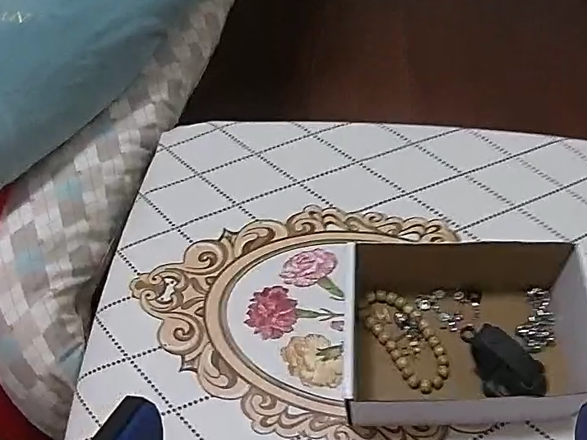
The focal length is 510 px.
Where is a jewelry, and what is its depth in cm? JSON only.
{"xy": [395, 323], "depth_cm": 40.9}
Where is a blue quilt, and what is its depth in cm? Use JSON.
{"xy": [12, 22], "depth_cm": 40.3}
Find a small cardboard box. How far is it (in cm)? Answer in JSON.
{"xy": [501, 270], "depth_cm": 39.9}
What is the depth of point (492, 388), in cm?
36.9
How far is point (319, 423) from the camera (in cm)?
36.7
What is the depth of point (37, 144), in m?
0.44
